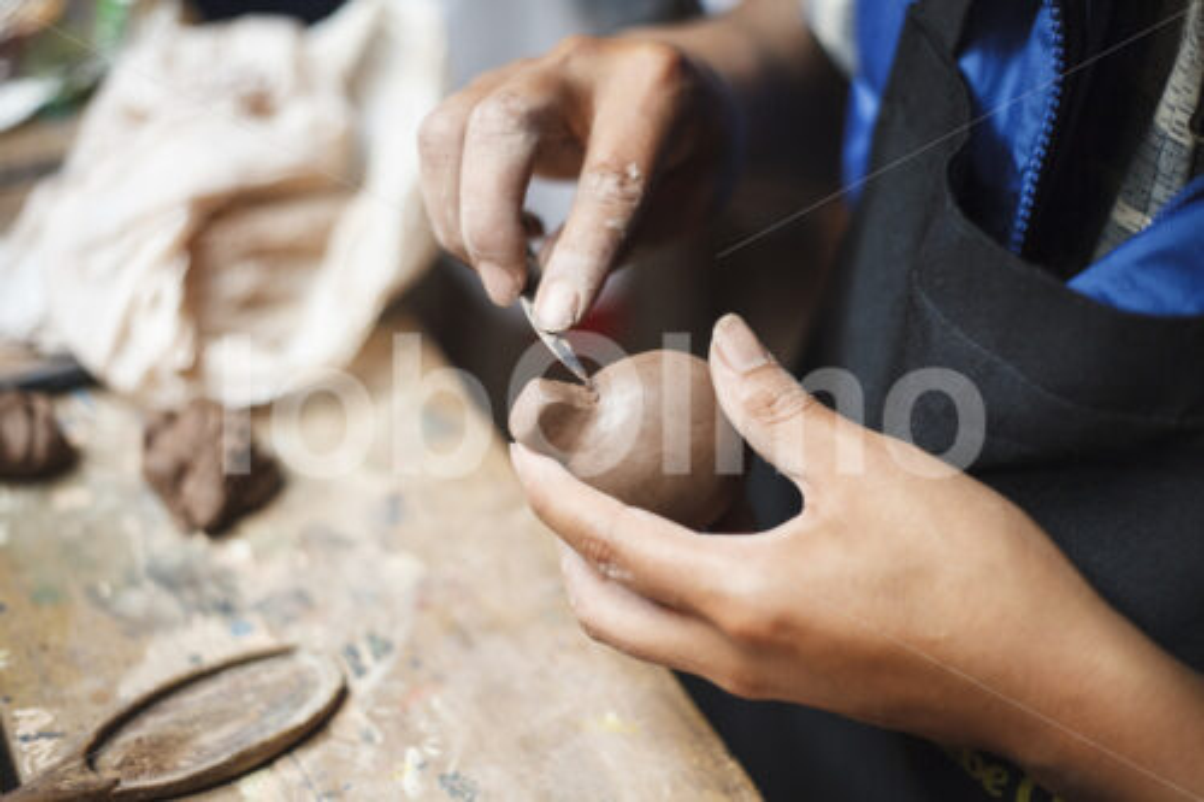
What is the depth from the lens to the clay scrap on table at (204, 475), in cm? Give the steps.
Edge pixels: (160, 412), (230, 526)
Actual size across the view ≈ 3.9 cm
Apparent size = sqrt((230 - 160)^2 + (526 - 412)^2) = 134 px
Focal length ≈ 1650 px
Depth = focal length * actual size / apparent size = 1650 * 3.9 / 134 = 48.0 cm
